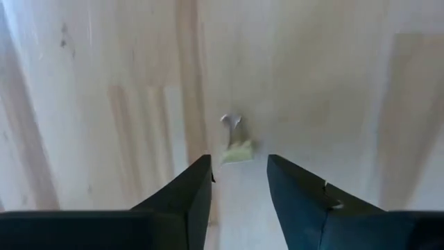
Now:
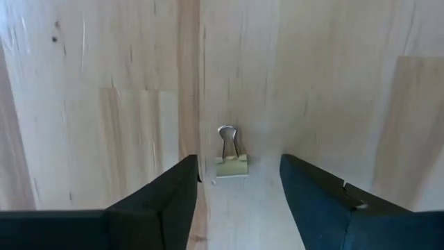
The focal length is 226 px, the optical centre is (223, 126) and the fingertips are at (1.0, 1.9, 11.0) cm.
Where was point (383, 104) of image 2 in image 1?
[380, 83]
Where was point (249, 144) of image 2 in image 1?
[251, 131]
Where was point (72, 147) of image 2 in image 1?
[87, 143]
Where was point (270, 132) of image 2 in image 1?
[271, 118]
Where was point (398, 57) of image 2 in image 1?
[394, 35]
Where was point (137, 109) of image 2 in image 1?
[145, 104]
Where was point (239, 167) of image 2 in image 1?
[244, 153]
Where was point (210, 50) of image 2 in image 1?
[209, 45]
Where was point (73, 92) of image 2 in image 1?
[84, 91]
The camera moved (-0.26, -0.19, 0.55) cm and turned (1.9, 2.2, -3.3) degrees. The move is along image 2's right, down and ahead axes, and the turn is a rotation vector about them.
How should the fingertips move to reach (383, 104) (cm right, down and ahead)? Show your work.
Match in image 1: (380, 83)
Lens distortion: small
Without the rotation = (380, 83) rotated by (-1.9, -2.2, 3.3) degrees = (369, 100)
Disparity in x = 369 - 383 = -14 px
Pixels from centre = 369 - 223 = 146 px
Depth = (focal length * move right - pixels from centre * move ahead) / disparity = (226 * (-0.26) - 146 * 0.55) / (-14) = (-58.76 - 80.3) / (-14) = -139.06 / (-14) = 9.9 cm
Right of the camera = (x - centre x) * depth / focal length = (383 - 223) * 9.9 / 226 = 7.0 cm
Down from the camera = (y - centre y) * depth / focal length = (104 - 126) * 9.9 / 226 = -1.0 cm
Offset = (right, down, depth) - fingertips = (7.0, -1.0, 9.9) - (1.0, 1.9, 11.0) = (6.0, -2.9, -1.1) cm
Between the fingers? no
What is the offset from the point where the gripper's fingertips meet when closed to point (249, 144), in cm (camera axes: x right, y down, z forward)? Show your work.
Match in image 1: (251, 131)
Lens distortion: small
Without the rotation = (251, 131) rotated by (-1.9, -2.2, 3.3) degrees = (242, 140)
Disparity in x = 242 - 249 = -7 px, too small to triangulate
Depth by eye: about 11.3 cm
Right of the camera = (x - centre x) * depth / focal length = (249 - 223) * 11.3 / 226 = 1.3 cm
Down from the camera = (y - centre y) * depth / focal length = (144 - 126) * 11.3 / 226 = 0.9 cm
Offset = (right, down, depth) - fingertips = (1.3, 0.9, 11.3) - (1.0, 1.9, 11.0) = (0.3, -1.0, 0.3) cm
Between the fingers? maybe
